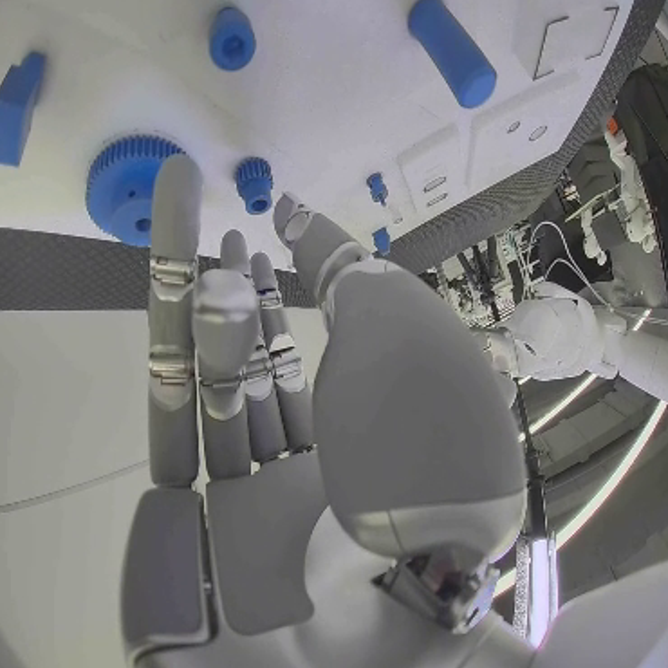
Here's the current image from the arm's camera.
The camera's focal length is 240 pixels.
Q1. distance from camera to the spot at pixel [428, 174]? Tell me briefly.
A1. 18.4 centimeters.

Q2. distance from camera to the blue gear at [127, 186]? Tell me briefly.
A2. 7.7 centimeters.

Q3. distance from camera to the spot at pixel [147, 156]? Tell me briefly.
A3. 7.5 centimeters.

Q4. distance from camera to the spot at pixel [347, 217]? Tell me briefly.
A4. 22.7 centimeters.

